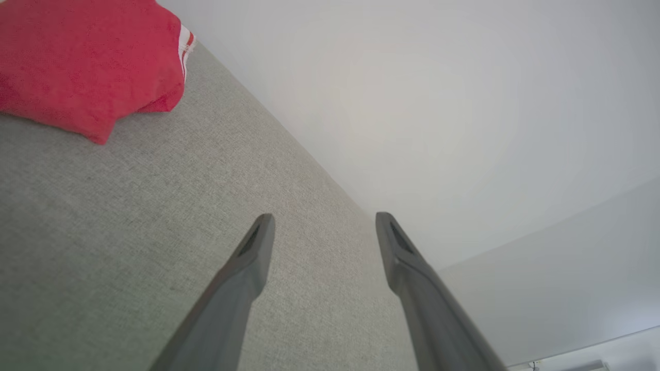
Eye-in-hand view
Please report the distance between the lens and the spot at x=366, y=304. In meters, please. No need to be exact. 0.27
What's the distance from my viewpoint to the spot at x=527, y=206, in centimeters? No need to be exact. 58
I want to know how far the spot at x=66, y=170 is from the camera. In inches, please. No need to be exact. 6
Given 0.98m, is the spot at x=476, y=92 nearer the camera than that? Yep.
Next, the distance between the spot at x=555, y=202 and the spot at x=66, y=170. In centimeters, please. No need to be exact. 80
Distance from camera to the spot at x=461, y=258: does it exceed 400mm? Yep.
